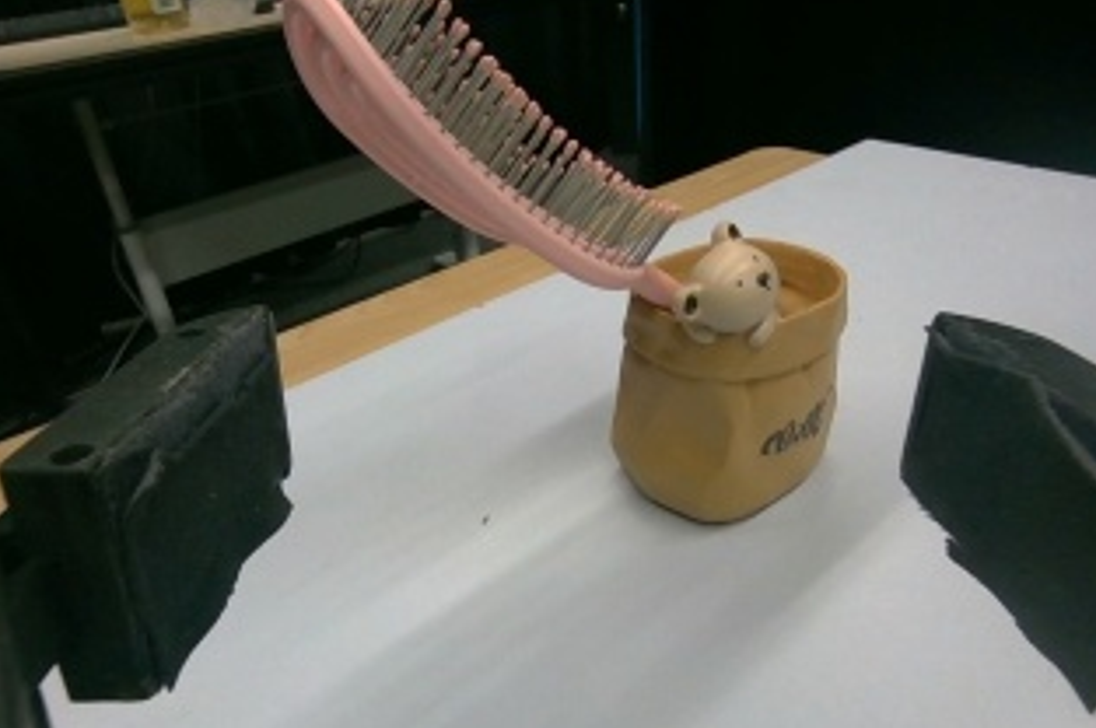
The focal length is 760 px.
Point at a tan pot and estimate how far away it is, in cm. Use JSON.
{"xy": [726, 407], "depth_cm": 24.6}
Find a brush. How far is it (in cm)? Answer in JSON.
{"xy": [411, 89], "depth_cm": 17.2}
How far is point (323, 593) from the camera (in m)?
0.262
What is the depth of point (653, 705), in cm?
21.6
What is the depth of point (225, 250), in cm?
164.2
